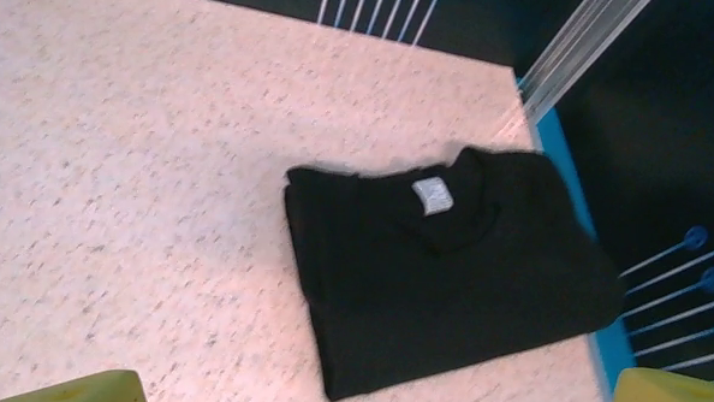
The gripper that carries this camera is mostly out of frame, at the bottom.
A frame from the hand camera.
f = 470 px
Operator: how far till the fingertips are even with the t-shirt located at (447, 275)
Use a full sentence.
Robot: In the gripper's forward direction, the gap from the tips to the t-shirt located at (447, 275) measures 8.6 in.
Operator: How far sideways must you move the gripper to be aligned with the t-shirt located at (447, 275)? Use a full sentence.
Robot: For the fingers to line up with the t-shirt located at (447, 275), the hand should shift 2.1 in to the right.
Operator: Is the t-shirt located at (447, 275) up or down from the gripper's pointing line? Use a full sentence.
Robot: In the gripper's frame, the vertical direction toward the t-shirt located at (447, 275) is down.
